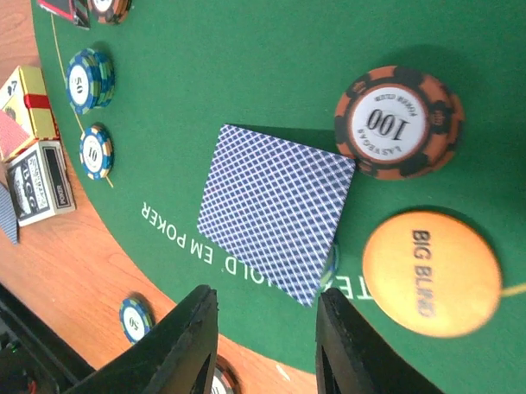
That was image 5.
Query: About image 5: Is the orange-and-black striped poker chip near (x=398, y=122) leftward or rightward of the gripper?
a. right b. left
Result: a
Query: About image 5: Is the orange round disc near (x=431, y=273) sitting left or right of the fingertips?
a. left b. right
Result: b
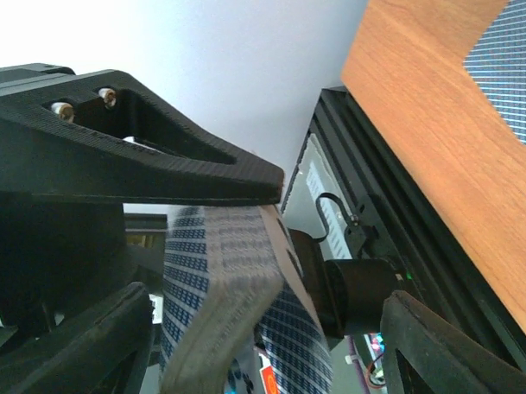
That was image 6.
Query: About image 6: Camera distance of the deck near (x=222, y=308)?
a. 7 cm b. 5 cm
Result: a
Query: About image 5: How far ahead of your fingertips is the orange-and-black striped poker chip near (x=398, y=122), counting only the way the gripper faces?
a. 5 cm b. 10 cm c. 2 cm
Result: a
